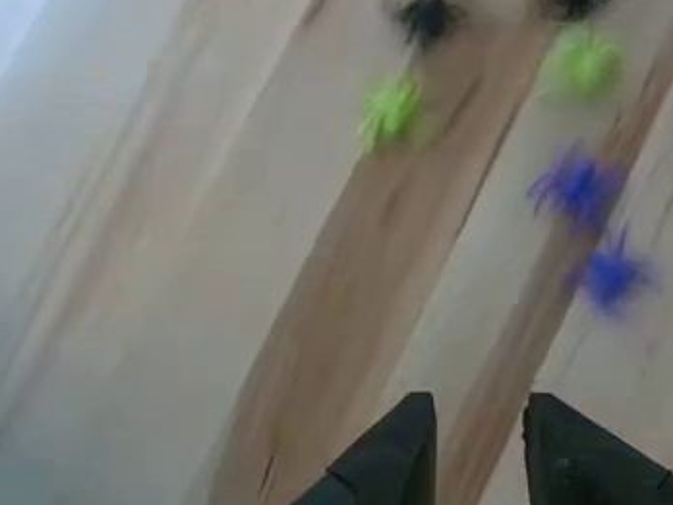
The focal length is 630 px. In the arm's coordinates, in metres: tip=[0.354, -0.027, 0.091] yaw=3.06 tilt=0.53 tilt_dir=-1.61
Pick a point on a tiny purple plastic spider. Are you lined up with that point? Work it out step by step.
Tiny purple plastic spider: at (615, 275)
Where the gripper would land: (468, 429)
Error right in the image ≈ 0.051 m
Error up in the image ≈ 0.051 m
Image right, in the arm's axes = (cos(yaw), sin(yaw)) = (cos(3.06), sin(3.06)) = (-0.997, 0.082)
Image up, in the arm's axes = (-sin(yaw), cos(yaw)) = (-0.082, -0.997)
Move = error right * image right + error up * image up = 0.051 * (-0.997, 0.082) + 0.051 * (-0.082, -0.997) = (-0.055, -0.047) m
New position = tip + move = (0.354, -0.027) + (-0.055, -0.047) = (0.299, -0.074) m
Distance to move = sqrt((-0.055)^2 + (-0.047)^2) = 0.072 m
Lined up (within 0.02 m)? 0.072 >= 0.02, so no
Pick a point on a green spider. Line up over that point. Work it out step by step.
Green spider: at (393, 105)
Where the gripper would land: (468, 429)
Error right in the image ≈ -0.025 m
Error up in the image ≈ 0.112 m
Image right, in the arm's axes = (cos(yaw), sin(yaw)) = (cos(3.06), sin(3.06)) = (-0.997, 0.082)
Image up, in the arm's axes = (-sin(yaw), cos(yaw)) = (-0.082, -0.997)
Move = error right * image right + error up * image up = -0.025 * (-0.997, 0.082) + 0.112 * (-0.082, -0.997) = (0.016, -0.114) m
New position = tip + move = (0.354, -0.027) + (0.016, -0.114) = (0.370, -0.141) m
Distance to move = sqrt(0.016^2 + (-0.114)^2) = 0.115 m
Lined up to begin with (within 0.02 m)? 0.115 >= 0.02, so no
